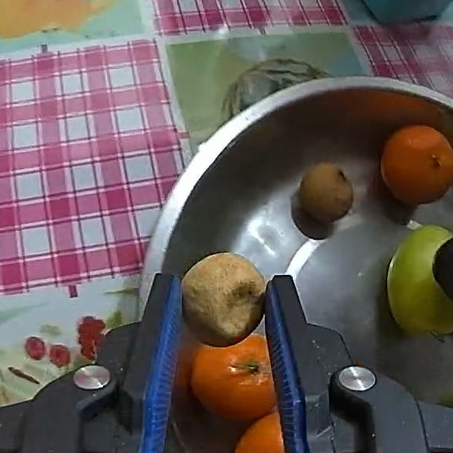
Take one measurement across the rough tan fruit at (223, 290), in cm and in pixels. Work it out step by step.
Real size ≈ 2.6 cm
Edge pixels: (223, 252), (223, 347)
Apparent size = 347 − 252 = 95 px
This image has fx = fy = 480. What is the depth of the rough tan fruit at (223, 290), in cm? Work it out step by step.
Distance = focal length × real size ÷ apparent size = 480 × 2.6 ÷ 95 = 13.1 cm
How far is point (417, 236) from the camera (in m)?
0.196
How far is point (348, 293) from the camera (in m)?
0.211
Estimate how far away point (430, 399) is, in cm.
19.4
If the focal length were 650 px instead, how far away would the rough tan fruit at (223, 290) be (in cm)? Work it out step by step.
Distance = focal length × real size ÷ apparent size = 650 × 2.6 ÷ 95 = 17.8 cm
